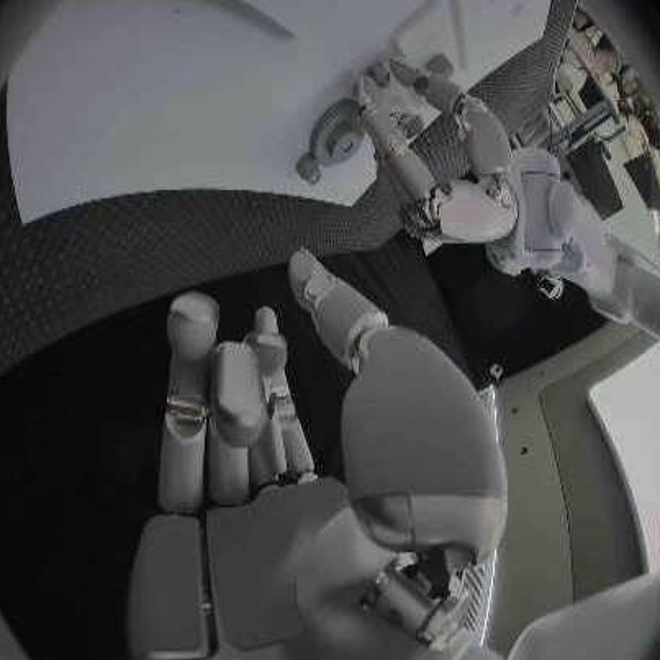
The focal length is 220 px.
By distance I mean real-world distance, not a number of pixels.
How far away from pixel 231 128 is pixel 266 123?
2.7 cm

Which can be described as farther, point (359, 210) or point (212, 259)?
point (359, 210)

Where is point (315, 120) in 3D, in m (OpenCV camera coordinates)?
(-0.011, -0.142, 0.156)

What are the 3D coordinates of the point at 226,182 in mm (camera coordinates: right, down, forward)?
(-84, -100, 158)

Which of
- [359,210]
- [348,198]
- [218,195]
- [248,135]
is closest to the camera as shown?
[248,135]

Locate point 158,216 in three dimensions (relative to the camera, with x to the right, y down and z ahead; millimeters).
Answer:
(-137, -77, 137)

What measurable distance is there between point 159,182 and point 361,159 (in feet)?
0.722

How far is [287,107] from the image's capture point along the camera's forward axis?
0.132 meters

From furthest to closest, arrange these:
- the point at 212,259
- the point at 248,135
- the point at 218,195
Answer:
the point at 212,259, the point at 218,195, the point at 248,135

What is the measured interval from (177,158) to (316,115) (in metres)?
0.111

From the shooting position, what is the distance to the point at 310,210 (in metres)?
0.288

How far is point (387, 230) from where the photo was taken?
1.984 feet

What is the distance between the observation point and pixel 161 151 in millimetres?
97

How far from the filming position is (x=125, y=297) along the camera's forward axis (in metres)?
0.167

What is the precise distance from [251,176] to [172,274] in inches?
4.81

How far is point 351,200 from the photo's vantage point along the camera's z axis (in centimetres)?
32.7

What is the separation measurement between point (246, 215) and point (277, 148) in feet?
0.242

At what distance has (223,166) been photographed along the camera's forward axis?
0.466 ft

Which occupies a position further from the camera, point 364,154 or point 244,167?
point 364,154

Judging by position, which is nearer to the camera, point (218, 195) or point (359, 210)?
point (218, 195)

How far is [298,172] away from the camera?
19.1 centimetres

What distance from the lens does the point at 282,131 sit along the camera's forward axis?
14.9cm

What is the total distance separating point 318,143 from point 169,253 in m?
0.160
